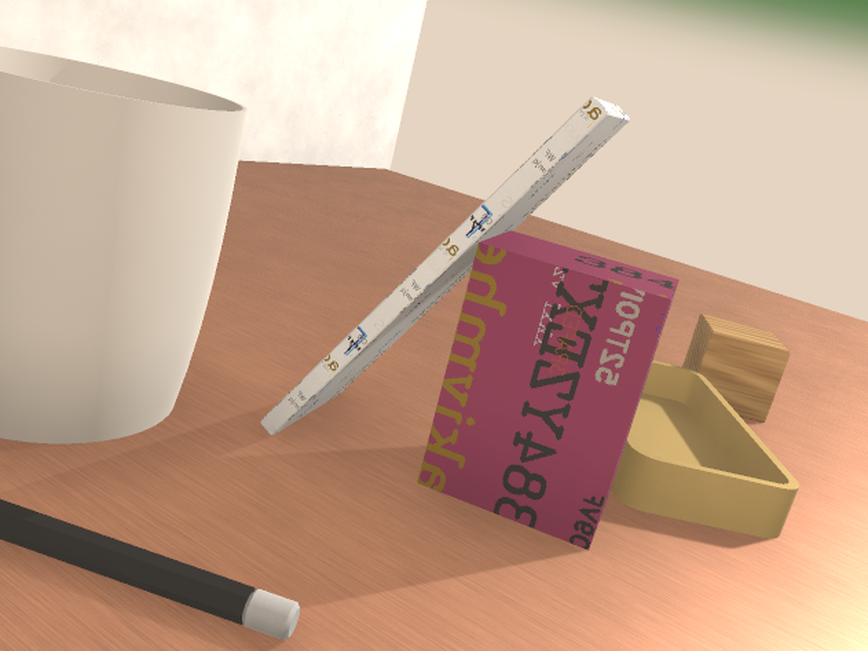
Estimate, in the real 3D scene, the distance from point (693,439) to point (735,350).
About 0.076 m.
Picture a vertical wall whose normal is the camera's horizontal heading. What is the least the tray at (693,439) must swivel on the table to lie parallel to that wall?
About 90°.
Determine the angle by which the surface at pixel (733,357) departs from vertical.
About 0°.
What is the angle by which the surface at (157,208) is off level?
About 89°.
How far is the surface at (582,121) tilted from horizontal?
About 90°.
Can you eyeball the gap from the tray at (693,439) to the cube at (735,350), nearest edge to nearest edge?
About 0.013 m.
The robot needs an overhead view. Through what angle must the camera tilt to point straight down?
About 74°.
